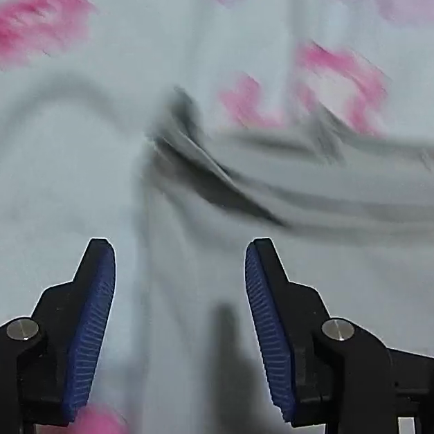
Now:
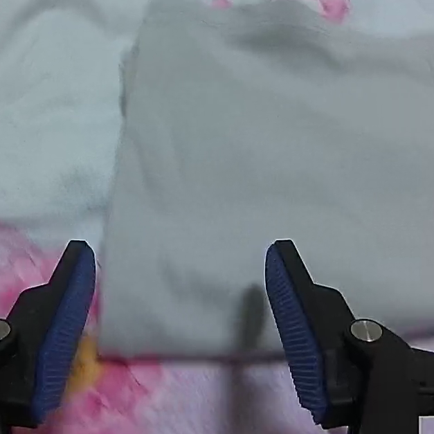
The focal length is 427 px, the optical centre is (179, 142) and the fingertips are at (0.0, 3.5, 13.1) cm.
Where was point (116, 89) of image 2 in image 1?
[132, 209]
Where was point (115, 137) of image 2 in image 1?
[134, 275]
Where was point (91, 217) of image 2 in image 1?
[111, 372]
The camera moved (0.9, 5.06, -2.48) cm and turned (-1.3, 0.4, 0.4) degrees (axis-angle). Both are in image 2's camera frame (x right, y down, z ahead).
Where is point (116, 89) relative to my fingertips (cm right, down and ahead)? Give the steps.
Same point in image 1: (132, 209)
Lens distortion: small
With the camera's turn undone = (132, 209) rotated by (1.3, -0.4, -0.4) degrees = (130, 199)
Parallax in y = 199 - 89 = 110 px
Pixels from centre = 199 - 142 = 57 px
Depth = (focal length × move down - pixels from centre × move ahead) / parallax = (427 × 5.06 - 57 × (-2.48)) / 110 = (2160.62 - (-141.36)) / 110 = 2301.98 / 110 = 20.9 cm
Right of the camera = (x - centre x) × depth / focal length = (116 - 179) × 20.9 / 427 = -3.1 cm
Down from the camera = (y - centre y) × depth / focal length = (89 - 142) × 20.9 / 427 = -2.6 cm
Offset = (right, down, depth) - fingertips = (-3.1, -2.6, 20.9) - (0.0, 3.5, 13.1) = (-3.1, -6.1, 7.8) cm
Between the fingers? no
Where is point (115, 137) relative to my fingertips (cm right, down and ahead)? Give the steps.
Same point in image 1: (134, 275)
Lens distortion: small
With the camera's turn undone = (134, 275) rotated by (1.3, -0.4, -0.4) degrees = (132, 265)
Parallax in y = 265 - 137 = 128 px
Pixels from centre = 265 - 142 = 123 px
Depth = (focal length × move down - pixels from centre × move ahead) / parallax = (427 × 5.06 - 123 × (-2.48)) / 128 = (2160.62 - (-305.04)) / 128 = 2465.66 / 128 = 19.3 cm
Right of the camera = (x - centre x) × depth / focal length = (115 - 179) × 19.3 / 427 = -2.9 cm
Down from the camera = (y - centre y) × depth / focal length = (137 - 142) × 19.3 / 427 = -0.2 cm
Offset = (right, down, depth) - fingertips = (-2.9, -0.2, 19.3) - (0.0, 3.5, 13.1) = (-2.9, -3.7, 6.2) cm
Between the fingers? no
